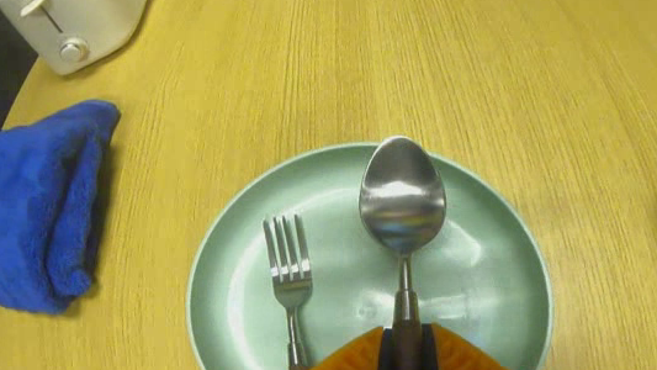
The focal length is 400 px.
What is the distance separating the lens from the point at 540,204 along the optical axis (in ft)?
0.72

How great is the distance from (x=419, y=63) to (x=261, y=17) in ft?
0.54

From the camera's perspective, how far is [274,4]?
357mm

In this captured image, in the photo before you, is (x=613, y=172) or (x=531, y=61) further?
(x=531, y=61)

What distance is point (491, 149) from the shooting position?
0.800 feet

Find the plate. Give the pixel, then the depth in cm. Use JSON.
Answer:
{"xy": [476, 295], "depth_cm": 19.6}

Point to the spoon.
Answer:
[402, 199]

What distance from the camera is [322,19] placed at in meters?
0.33

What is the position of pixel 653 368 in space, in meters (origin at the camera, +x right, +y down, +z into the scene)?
(0.179, 0.127, 0.154)

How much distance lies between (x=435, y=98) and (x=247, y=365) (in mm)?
232

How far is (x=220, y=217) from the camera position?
0.22m

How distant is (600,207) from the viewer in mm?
209

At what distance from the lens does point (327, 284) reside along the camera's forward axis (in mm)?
218

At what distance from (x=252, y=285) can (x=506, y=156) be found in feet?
0.59

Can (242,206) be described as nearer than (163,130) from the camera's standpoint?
Yes

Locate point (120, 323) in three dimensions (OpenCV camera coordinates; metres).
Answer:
(-0.149, 0.107, 0.238)

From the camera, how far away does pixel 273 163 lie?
0.880ft

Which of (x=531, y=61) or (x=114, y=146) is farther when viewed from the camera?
(x=114, y=146)

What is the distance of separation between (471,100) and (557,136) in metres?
0.07
